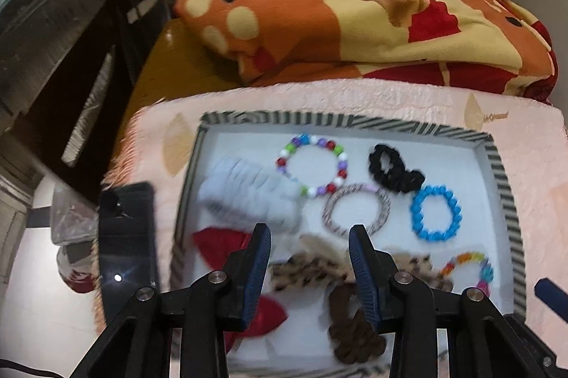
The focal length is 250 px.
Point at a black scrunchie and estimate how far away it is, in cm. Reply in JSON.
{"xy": [397, 179], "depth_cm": 22.3}
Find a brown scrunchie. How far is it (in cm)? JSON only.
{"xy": [359, 344], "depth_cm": 15.6}
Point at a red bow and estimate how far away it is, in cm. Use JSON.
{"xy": [216, 243], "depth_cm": 18.7}
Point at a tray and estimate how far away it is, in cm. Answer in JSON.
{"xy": [462, 159], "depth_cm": 25.7}
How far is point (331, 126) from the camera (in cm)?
24.1
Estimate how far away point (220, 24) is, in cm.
19.8
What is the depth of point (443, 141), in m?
0.256
